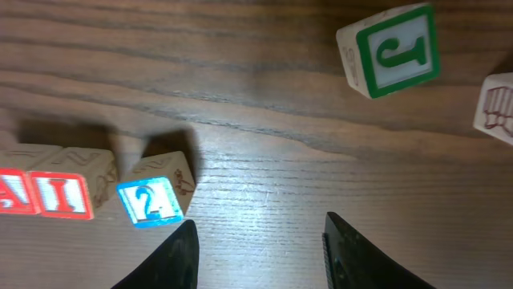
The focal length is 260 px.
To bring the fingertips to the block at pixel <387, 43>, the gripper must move 5.4 centimetres to the right, 6.4 centimetres up and 4.1 centimetres forward.
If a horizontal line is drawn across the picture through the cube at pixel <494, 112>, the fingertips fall below it.
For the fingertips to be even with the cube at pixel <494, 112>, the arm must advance 5.7 centimetres.
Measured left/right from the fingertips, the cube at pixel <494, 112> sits 12.4 centimetres to the right.
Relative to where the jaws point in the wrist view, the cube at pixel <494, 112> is 3.0 centimetres up.
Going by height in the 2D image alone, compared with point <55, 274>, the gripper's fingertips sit higher.
